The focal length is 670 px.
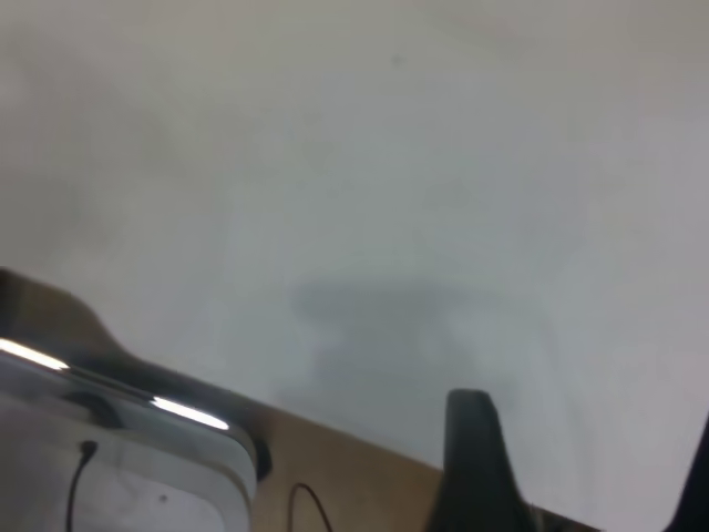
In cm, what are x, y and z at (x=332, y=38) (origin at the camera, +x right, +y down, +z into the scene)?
(-1.1, -16.2, 47.0)

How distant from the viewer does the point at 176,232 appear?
1.501 ft

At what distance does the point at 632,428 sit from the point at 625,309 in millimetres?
84

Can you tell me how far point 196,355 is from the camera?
1.499 feet

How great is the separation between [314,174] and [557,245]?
0.18 meters

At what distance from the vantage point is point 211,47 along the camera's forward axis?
18.17 inches

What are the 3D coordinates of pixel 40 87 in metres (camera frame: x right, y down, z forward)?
(-0.204, -0.122, 0.451)

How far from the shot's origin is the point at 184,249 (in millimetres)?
458

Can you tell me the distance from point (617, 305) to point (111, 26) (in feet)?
1.31

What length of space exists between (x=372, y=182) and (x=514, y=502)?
1.286 feet

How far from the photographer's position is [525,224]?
48.0 centimetres

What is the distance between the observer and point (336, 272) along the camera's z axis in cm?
46.7

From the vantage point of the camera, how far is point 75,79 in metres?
0.45

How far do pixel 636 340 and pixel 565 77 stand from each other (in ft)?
0.64

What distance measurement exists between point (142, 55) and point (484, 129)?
9.45 inches

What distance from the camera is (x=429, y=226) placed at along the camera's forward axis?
474 millimetres

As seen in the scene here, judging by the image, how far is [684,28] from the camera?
0.49 metres

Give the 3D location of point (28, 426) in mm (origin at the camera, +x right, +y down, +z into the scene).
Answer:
(-207, 100, 440)
